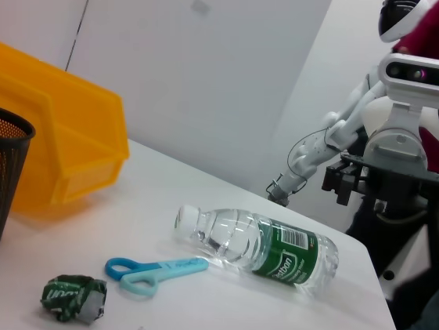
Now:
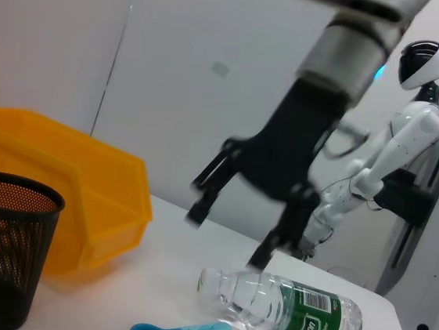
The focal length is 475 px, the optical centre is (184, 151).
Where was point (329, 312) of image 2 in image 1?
[305, 248]
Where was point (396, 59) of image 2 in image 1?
[377, 12]
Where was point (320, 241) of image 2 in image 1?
[293, 192]
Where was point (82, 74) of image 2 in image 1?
[54, 7]
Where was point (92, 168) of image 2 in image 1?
[66, 103]
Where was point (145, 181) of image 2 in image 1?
[122, 117]
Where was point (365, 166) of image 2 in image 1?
[341, 118]
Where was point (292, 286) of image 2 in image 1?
[270, 223]
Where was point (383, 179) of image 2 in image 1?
[357, 131]
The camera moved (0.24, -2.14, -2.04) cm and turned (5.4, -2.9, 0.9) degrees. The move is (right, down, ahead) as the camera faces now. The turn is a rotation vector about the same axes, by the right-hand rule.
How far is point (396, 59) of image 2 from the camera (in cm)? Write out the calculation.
Match in image 1: (377, 12)
Lens distortion: small
Without the rotation = (377, 12) rotated by (-5.4, 2.9, -0.9) degrees = (399, 54)
Shift in y = 54 - 59 = -5 px, too small to triangulate
Estimated depth ≈ 226.8 cm
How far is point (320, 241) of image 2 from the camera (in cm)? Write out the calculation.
Match in image 1: (293, 192)
Lens distortion: small
Without the rotation = (293, 192) rotated by (-5.4, 2.9, -0.9) degrees = (321, 236)
Shift in y = 236 - 241 = -5 px, too small to triangulate
Estimated depth ≈ 202.6 cm
